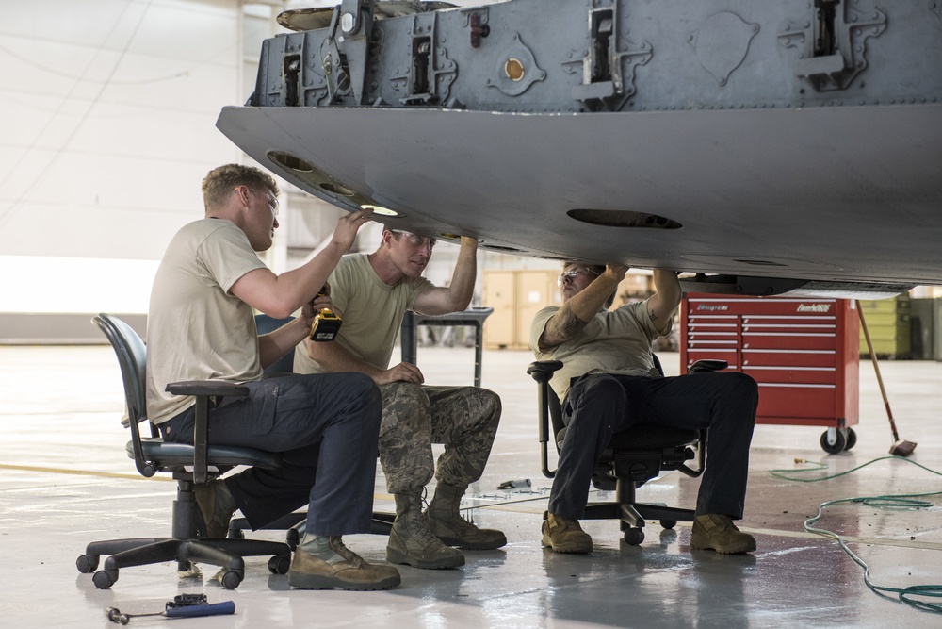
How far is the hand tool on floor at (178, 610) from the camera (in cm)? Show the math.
Edges: (106, 613), (233, 601)
Actual span ≈ 33.1 cm
Apparent span = √((233 - 106)² + (613 - 601)²) = 128 px
Focal length ≈ 1070 px
Depth = focal length × actual span / apparent span = 1070 × 33.1 / 128 = 276.7 cm
